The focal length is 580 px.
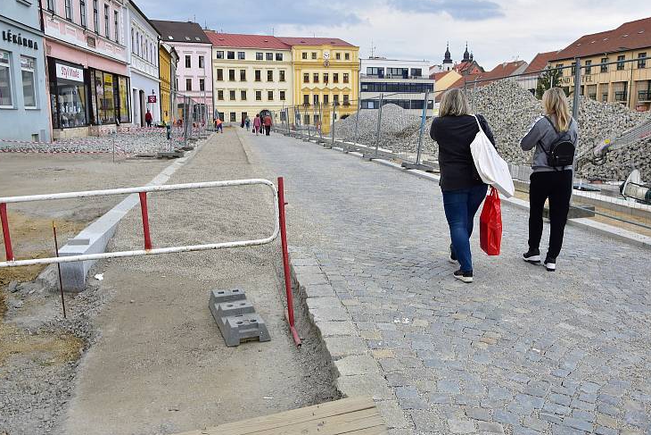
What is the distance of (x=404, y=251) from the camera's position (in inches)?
261

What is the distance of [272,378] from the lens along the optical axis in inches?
152

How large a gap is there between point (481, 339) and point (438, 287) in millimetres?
1215

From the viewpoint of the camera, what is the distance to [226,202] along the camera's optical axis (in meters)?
9.28

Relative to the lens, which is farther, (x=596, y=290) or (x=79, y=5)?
(x=79, y=5)

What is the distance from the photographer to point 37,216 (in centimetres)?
852

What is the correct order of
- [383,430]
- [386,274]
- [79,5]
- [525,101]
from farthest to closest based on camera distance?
[79,5] > [525,101] > [386,274] > [383,430]

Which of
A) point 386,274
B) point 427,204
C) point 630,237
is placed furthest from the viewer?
point 427,204

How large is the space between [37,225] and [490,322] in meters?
6.31

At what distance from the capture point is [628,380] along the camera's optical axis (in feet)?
11.6

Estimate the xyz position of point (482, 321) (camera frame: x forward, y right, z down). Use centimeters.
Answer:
(446, 120, 79)

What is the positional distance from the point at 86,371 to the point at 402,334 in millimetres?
2215

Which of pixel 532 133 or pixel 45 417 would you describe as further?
pixel 532 133

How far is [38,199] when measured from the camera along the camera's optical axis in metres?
4.29

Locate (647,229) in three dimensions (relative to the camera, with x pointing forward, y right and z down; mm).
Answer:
(8290, 4554, 164)

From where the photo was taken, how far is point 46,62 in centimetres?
2370

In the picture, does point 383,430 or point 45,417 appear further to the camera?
point 45,417

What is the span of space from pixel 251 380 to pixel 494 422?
1.57 m

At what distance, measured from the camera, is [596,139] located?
16279 mm

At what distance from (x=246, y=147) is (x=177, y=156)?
6280 mm

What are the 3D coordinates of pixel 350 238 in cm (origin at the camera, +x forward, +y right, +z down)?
(729, 31, 27)

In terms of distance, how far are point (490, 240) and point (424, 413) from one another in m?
2.73

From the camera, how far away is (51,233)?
7.49 m
